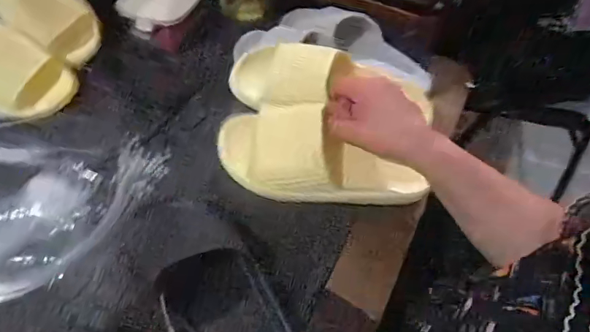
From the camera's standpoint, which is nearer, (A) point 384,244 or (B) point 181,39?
(A) point 384,244

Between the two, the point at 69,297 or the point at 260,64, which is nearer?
the point at 69,297

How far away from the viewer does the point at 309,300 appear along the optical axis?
18.73 inches

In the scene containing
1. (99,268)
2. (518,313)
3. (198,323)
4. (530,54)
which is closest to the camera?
(518,313)

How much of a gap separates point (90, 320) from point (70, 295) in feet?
0.125

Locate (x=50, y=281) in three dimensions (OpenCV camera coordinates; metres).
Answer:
(-0.258, 0.122, 0.471)

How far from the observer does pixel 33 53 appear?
60.9 centimetres

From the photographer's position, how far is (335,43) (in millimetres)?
676

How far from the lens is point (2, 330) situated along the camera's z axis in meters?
0.437

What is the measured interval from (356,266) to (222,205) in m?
0.175

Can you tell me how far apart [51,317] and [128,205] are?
14.1cm

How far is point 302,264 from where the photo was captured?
500 mm

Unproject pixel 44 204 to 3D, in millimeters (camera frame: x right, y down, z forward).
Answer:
(-286, 44, 509)

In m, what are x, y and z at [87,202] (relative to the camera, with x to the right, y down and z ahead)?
(-0.245, 0.044, 0.526)

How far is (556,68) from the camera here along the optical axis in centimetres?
84.1

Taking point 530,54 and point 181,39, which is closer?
point 181,39

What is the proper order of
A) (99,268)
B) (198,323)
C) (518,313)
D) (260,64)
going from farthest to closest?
(260,64) → (99,268) → (198,323) → (518,313)

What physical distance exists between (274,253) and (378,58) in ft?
1.171

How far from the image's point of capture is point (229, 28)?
744mm

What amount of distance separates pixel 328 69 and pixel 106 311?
1.156 feet

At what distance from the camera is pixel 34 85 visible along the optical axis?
2.020 feet

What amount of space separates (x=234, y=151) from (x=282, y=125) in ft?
0.205

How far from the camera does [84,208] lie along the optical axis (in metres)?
0.522
